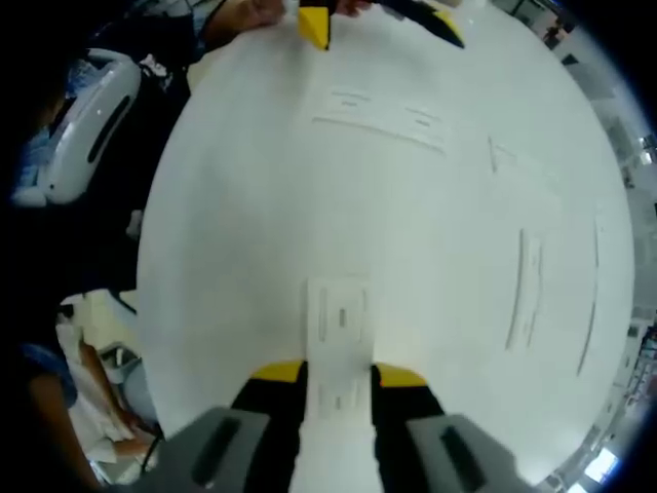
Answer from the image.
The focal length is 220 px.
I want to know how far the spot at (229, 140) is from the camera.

0.134 m, roughly.

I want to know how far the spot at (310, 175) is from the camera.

0.134 m, roughly.

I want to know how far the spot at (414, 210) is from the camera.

0.133 m, roughly.

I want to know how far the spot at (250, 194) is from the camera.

0.133 m, roughly.

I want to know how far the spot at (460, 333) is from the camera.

0.131 m, roughly.

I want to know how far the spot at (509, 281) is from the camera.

0.132 m, roughly.

